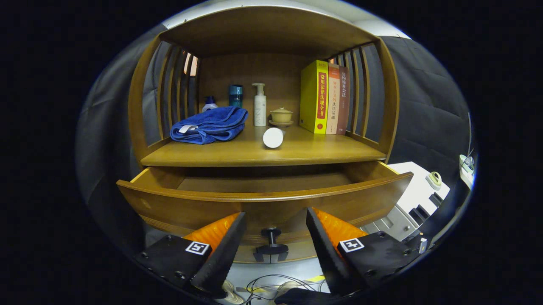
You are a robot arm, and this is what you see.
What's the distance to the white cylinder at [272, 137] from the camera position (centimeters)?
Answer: 25.2
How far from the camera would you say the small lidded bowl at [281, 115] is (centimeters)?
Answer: 45.0
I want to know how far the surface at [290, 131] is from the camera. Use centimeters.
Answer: 41.1
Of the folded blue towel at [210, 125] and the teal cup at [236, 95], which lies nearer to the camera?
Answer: folded blue towel
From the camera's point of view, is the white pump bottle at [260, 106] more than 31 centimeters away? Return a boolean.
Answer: true
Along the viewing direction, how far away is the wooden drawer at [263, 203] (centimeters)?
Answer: 13.4
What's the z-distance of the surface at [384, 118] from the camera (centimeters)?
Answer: 24.3
